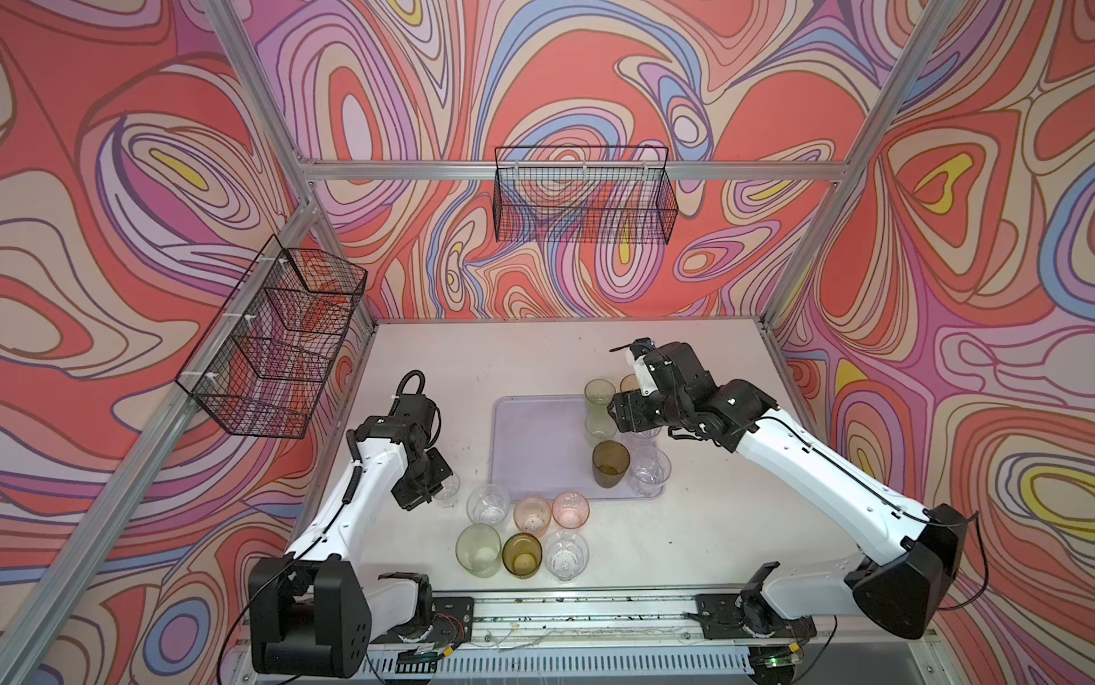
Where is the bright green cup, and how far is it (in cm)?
(600, 391), 97.9 cm
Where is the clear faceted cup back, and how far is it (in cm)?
(651, 471), 92.2 cm
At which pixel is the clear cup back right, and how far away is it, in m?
(637, 439), 0.967 m
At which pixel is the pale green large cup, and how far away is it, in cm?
(477, 548), 83.2 cm
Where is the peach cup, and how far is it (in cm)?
(532, 514), 86.2 cm
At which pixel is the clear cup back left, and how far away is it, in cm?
(490, 503), 86.9 cm
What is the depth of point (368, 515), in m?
0.490
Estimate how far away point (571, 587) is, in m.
0.801
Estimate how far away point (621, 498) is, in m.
0.900
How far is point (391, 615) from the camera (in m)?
0.575
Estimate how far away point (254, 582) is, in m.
0.397
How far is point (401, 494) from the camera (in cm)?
71.7
